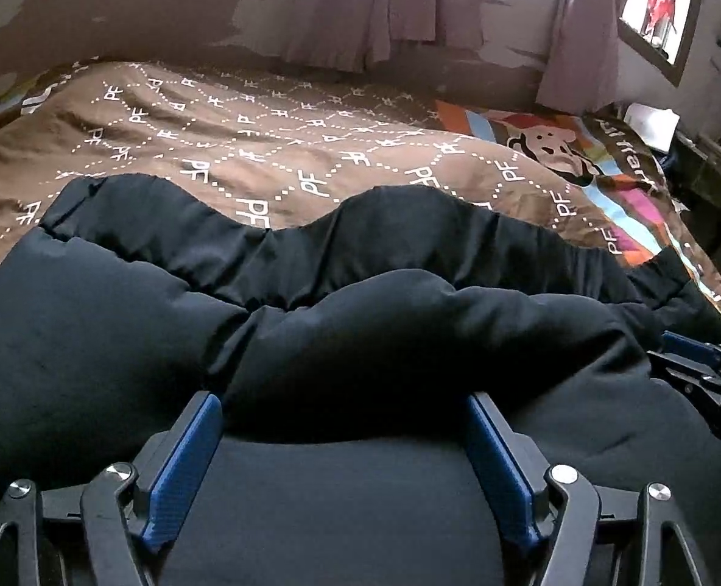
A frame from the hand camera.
Q: Between point (x=259, y=38) and point (x=159, y=521), what's closest to the camera? Format: JSON
A: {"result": "point (x=159, y=521)"}
Q: Between point (x=159, y=521) and point (x=646, y=234), what's the distance in mm? Format: JSON
A: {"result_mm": 892}
Q: What's the depth of point (x=646, y=234) in this frame in mm? Format: JSON
A: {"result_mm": 629}
Q: quick check: point (x=436, y=39) or point (x=136, y=102) closer to cam? Format: JSON
A: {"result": "point (x=136, y=102)"}
Q: distance camera point (x=290, y=28)
[mm] Format: JSON
A: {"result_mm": 673}
Q: please estimate depth for point (x=500, y=128)
[mm] Format: JSON
A: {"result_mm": 768}
